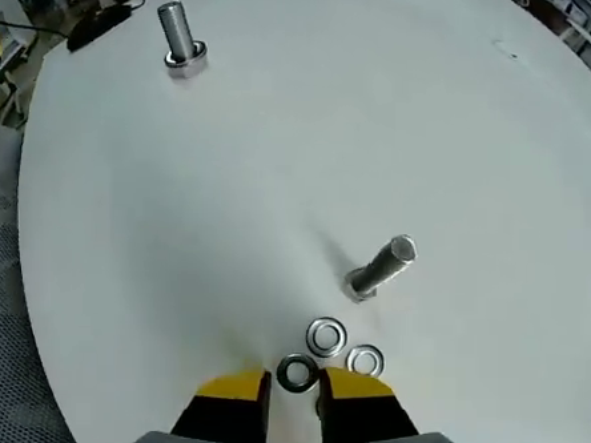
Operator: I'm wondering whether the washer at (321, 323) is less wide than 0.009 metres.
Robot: No
